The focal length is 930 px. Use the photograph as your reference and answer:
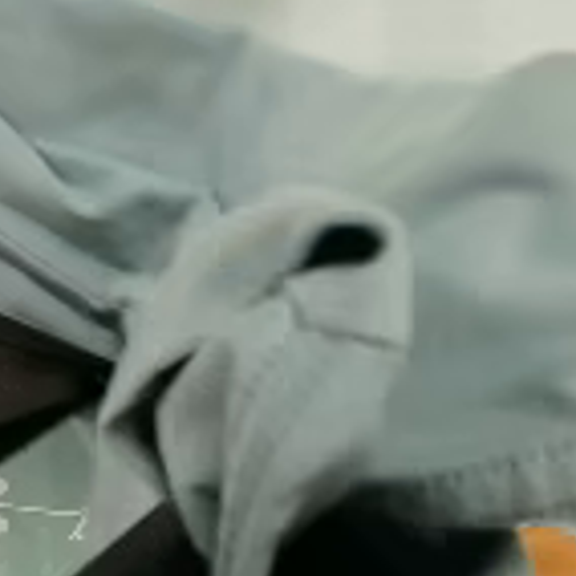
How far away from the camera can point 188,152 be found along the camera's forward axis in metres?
0.40

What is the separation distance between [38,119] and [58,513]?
0.639ft

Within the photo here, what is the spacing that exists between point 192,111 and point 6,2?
91mm

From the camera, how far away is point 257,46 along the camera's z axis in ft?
1.29

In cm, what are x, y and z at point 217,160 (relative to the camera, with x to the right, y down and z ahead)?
(-3.0, -5.4, 39.6)

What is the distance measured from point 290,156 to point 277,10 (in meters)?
0.06

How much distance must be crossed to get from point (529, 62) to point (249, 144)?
0.378ft

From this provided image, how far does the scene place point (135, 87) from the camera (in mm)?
399

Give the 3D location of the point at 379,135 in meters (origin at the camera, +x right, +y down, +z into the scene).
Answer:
(0.037, -0.062, 0.382)

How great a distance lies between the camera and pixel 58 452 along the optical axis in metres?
0.45

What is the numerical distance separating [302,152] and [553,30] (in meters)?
0.11

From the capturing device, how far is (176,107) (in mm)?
401

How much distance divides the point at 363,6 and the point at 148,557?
0.966 feet

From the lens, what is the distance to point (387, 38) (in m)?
0.39

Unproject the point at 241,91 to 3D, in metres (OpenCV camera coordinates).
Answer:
(-0.020, -0.083, 0.396)

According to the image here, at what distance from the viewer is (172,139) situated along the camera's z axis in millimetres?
402

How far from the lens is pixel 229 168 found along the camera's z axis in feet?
1.29

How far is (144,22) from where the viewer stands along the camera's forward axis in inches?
15.42
